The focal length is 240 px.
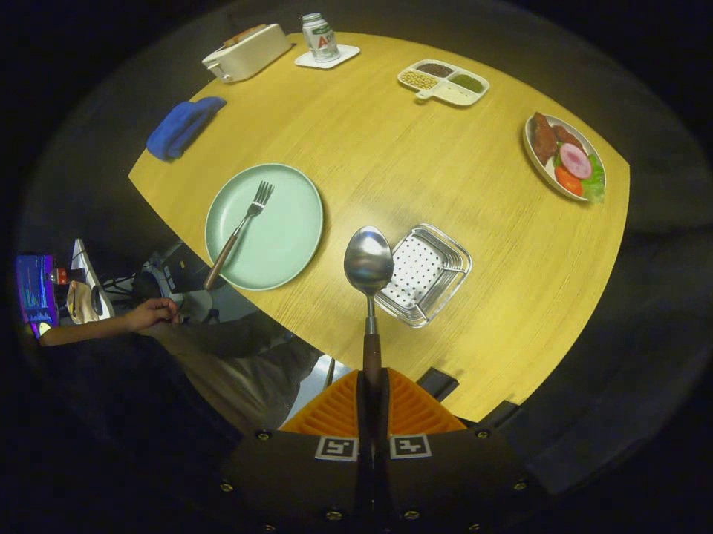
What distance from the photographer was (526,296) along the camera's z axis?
0.295m

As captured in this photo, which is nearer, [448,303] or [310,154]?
[448,303]

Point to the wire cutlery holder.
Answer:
[425, 274]

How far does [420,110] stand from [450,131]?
7.3cm

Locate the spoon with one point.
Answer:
(369, 282)

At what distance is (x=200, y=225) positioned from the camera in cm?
37.7

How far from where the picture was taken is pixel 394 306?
0.323m

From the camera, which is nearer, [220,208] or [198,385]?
[198,385]

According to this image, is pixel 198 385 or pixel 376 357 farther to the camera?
pixel 198 385

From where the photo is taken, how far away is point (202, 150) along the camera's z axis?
39.2 centimetres

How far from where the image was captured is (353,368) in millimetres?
330

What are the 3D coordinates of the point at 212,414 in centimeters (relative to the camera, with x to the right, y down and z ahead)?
(-20.2, 22.7, 22.7)

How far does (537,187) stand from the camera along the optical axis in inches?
11.72

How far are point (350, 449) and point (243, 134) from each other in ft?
1.766

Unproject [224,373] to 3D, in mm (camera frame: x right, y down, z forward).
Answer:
(-234, 209, 342)

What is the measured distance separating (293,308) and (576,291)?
0.462 metres

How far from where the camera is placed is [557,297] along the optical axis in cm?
28.5

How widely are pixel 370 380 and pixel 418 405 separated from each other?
0.125ft

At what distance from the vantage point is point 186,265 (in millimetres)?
791
